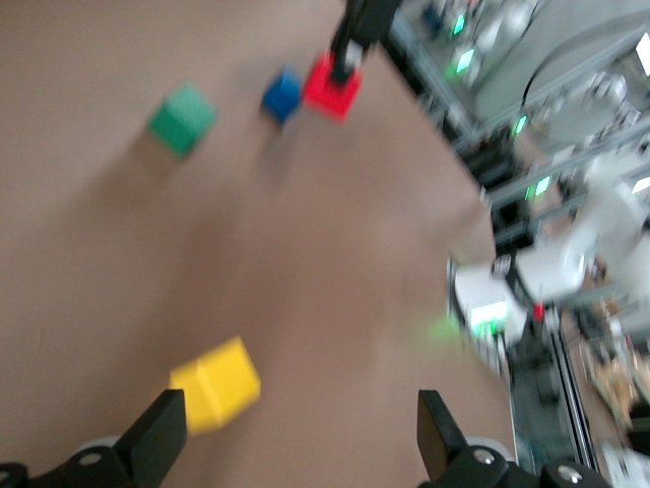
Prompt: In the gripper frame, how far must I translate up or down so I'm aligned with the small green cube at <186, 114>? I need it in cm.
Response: Move the gripper 19.0 cm up.

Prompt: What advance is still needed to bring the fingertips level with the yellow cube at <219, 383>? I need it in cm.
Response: It's 16.8 cm.

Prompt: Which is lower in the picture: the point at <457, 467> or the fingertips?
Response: The point at <457, 467> is lower in the picture.

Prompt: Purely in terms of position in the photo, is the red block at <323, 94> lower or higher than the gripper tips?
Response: The red block at <323, 94> is higher in the photo.

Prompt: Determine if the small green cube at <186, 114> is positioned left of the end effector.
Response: yes

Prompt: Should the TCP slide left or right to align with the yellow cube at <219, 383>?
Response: Easy: left.

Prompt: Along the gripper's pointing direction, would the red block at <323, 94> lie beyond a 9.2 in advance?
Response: yes

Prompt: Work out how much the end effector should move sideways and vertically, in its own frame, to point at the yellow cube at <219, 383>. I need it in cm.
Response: Shift 8.3 cm left and 6.9 cm down.

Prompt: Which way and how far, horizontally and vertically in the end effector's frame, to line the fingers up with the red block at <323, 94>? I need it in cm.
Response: You'd move 0.3 cm right and 23.3 cm up.

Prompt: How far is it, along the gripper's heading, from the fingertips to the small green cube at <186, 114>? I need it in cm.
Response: It's 30.0 cm.

